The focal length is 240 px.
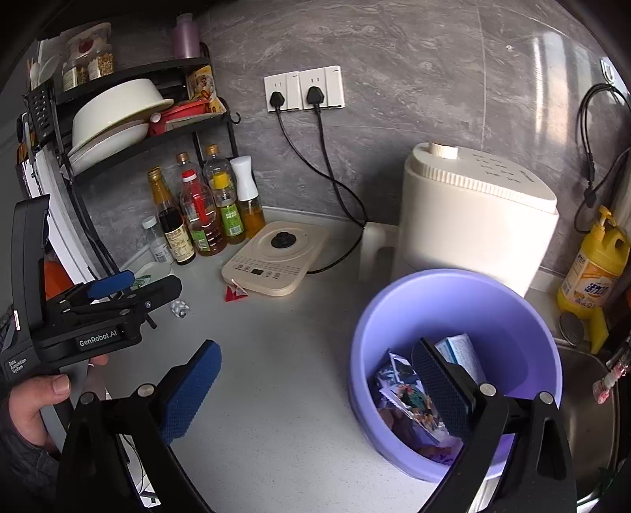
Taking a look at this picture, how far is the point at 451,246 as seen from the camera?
0.712 feet

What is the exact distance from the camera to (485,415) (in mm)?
51

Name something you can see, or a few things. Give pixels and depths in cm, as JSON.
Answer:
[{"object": "pale blue box", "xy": [460, 349], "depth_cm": 19.6}]

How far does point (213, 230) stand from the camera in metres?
0.534

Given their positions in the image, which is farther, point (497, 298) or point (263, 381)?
point (263, 381)

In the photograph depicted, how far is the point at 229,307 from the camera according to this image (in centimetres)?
42.6

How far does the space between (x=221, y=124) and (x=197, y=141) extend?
0.112 meters

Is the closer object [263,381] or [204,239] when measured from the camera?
[263,381]

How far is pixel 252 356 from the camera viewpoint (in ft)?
1.130

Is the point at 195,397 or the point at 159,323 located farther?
the point at 159,323

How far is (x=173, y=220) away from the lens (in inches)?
18.90

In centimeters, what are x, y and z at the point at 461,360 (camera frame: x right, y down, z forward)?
(13.6, 8.4, 18.6)

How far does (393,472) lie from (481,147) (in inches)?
19.59

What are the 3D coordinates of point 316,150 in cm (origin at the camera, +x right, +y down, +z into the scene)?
(0.3, -25.0, 46.1)

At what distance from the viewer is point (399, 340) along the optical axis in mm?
252

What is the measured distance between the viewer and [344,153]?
44.0 cm

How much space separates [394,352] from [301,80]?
49.0 cm

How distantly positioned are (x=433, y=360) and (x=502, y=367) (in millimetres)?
199
